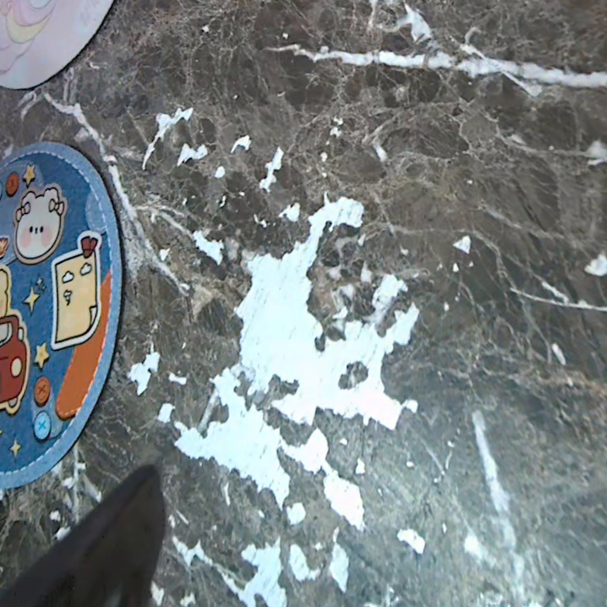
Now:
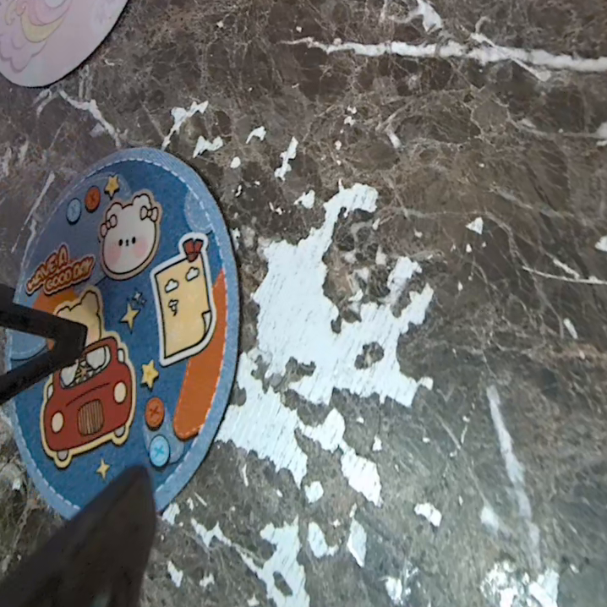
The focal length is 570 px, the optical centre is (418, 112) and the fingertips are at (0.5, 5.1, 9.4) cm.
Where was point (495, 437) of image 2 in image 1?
[480, 464]
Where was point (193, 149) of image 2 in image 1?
[177, 157]
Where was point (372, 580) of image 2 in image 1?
[353, 606]
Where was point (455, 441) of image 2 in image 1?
[440, 467]
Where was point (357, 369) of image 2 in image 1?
[340, 389]
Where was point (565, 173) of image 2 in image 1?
[556, 193]
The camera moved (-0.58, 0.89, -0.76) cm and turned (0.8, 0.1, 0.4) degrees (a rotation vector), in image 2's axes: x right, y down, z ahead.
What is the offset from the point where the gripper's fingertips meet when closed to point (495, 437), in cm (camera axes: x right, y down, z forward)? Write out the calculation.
In image 1: (480, 464)
Lens distortion: small
Without the rotation = (480, 464) rotated by (-0.8, -0.1, -0.4) degrees = (482, 475)
Parallax in y = 475 - 437 = 38 px
Pixels from centre = 475 - 112 = 363 px
Depth = (focal length · move down - pixels from centre · move ahead) / parallax = (570 · 0.89 - 363 · (-0.76)) / 38 = (507.3 - (-275.88)) / 38 = 783.18 / 38 = 20.6 cm
Right of the camera ≈ 2.8 cm
Down from the camera ≈ 11.0 cm
Offset = (right, down, depth) - fingertips = (2.8, 11.0, 20.6) - (0.5, 5.1, 9.4) = (2.3, 5.9, 11.2) cm
Between the fingers? no
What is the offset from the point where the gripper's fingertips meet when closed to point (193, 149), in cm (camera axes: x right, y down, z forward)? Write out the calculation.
In image 1: (177, 157)
Lens distortion: small
Without the rotation = (177, 157) rotated by (-0.8, -0.1, -0.4) degrees = (176, 167)
Parallax in y = 167 - 149 = 18 px
Pixels from centre = 167 - 112 = 55 px
Depth = (focal length · move down - pixels from centre · move ahead) / parallax = (570 · 0.89 - 55 · (-0.76)) / 18 = (507.3 - (-41.8)) / 18 = 549.1 / 18 = 30.5 cm
Right of the camera ≈ -12.1 cm
Down from the camera ≈ 1.8 cm
Offset = (right, down, depth) - fingertips = (-12.1, 1.8, 30.5) - (0.5, 5.1, 9.4) = (-12.6, -3.3, 21.1) cm
Between the fingers? no
